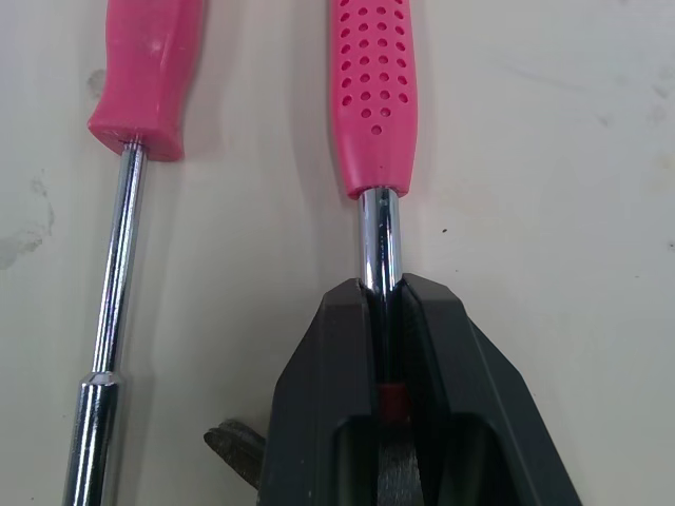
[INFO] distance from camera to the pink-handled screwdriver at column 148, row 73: 0.097 m
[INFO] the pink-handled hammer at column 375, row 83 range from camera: 0.097 m
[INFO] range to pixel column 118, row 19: 0.096 m
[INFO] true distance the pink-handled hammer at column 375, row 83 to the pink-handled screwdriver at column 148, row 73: 0.054 m
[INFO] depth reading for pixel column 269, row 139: 0.109 m
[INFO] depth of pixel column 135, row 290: 0.097 m
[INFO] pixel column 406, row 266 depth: 0.103 m
